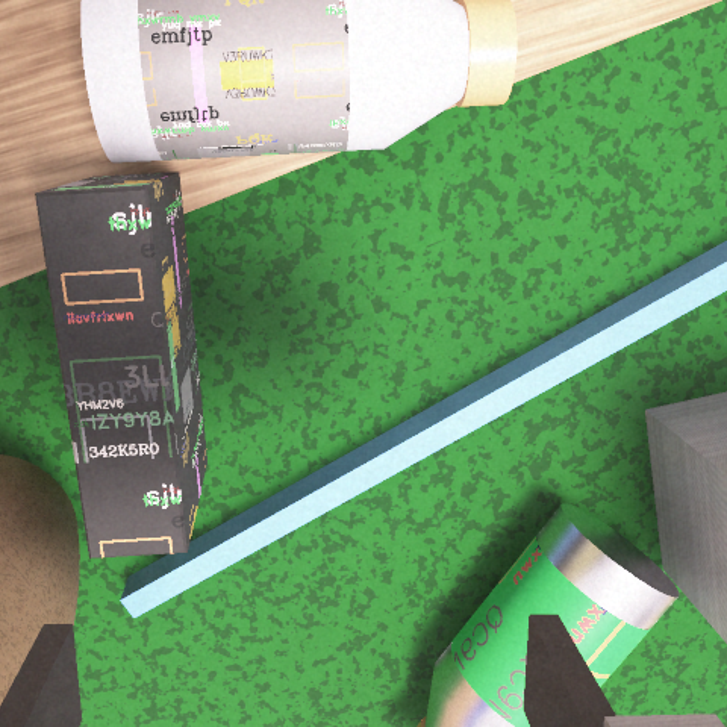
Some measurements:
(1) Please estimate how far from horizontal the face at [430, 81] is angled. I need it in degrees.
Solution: 37 deg
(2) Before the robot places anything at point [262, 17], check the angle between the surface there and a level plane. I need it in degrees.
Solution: 22 deg
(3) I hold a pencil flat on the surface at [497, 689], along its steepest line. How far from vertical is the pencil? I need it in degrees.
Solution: 53 deg
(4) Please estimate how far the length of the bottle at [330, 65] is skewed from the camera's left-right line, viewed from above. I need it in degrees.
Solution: 2 deg
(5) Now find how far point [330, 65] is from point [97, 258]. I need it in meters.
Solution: 0.08 metres
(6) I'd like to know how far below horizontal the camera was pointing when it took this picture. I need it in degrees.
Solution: 72 deg
